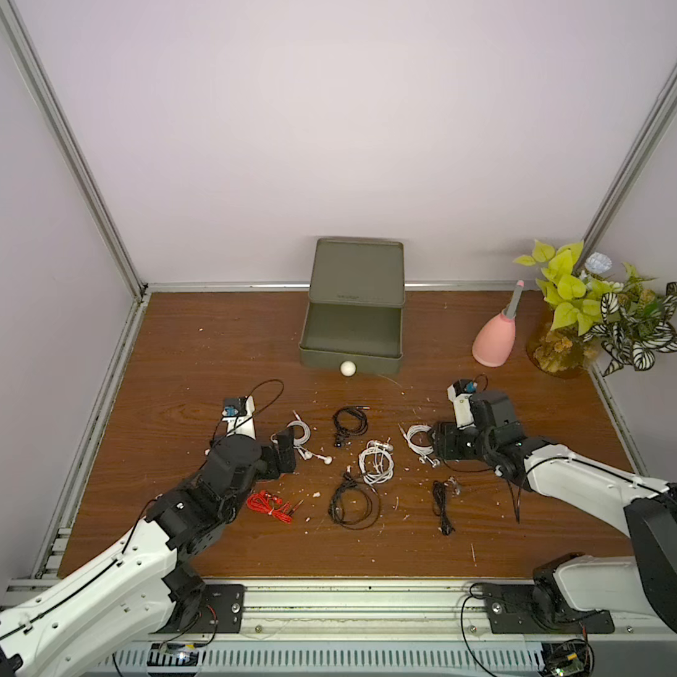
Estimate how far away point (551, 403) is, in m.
1.007
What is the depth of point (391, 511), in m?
0.856
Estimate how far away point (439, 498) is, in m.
0.858
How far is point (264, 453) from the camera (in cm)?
71.6
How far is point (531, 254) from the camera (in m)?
0.972
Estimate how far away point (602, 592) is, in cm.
56.4
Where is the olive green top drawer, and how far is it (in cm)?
(353, 326), 94.7 cm
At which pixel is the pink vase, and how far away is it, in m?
(493, 343), 1.029 m
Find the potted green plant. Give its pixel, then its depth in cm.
(589, 317), 85.0 cm
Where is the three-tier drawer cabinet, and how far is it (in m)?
(355, 282), 0.955 m
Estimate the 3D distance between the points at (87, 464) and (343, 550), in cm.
56.4
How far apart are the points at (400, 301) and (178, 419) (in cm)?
54.9
